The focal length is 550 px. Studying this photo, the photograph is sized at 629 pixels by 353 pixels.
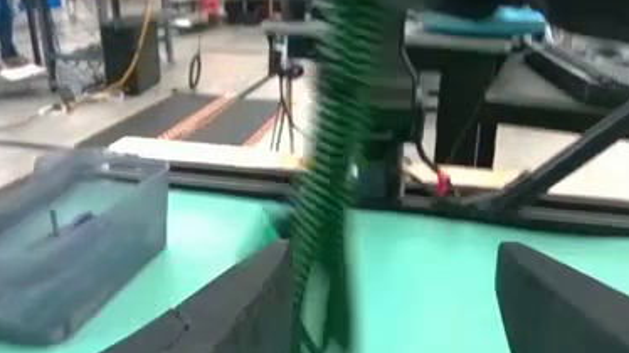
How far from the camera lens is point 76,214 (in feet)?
2.049

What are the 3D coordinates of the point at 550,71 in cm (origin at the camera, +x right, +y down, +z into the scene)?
(48.1, -21.4, 107.5)

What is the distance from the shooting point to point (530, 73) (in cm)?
114.5

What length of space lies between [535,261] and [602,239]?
1.933 feet

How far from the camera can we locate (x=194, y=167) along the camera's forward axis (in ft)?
2.521

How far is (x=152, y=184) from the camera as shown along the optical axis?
54.5 centimetres

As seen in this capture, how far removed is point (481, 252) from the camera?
0.592 metres

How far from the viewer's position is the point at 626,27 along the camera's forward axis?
0.146m

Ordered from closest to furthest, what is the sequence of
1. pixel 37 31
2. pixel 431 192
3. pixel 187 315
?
pixel 187 315
pixel 431 192
pixel 37 31

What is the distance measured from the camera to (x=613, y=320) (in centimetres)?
6.9

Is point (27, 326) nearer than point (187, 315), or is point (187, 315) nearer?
point (187, 315)

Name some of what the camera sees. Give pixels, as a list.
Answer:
- clear grey bin (22,239)

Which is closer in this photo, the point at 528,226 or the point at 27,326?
the point at 27,326

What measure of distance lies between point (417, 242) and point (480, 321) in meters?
0.146

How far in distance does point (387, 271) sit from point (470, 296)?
0.279 ft

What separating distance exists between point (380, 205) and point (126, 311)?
315 mm

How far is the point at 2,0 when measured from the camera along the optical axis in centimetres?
477.7

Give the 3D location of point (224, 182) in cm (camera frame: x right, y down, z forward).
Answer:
(-11.7, 0.7, 72.1)
